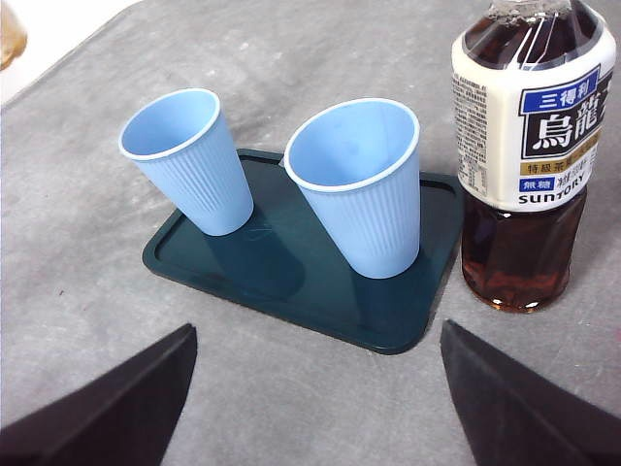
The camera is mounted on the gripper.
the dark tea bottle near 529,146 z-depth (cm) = 18.2
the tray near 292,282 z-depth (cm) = 33.9
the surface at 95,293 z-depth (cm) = 39.4
